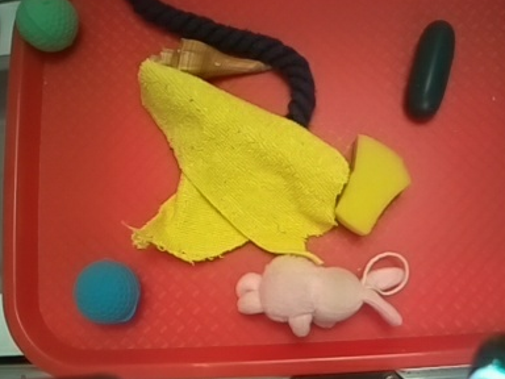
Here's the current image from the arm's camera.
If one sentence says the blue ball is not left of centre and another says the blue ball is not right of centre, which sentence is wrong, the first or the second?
the first
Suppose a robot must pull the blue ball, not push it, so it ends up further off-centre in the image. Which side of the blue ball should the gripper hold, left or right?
left
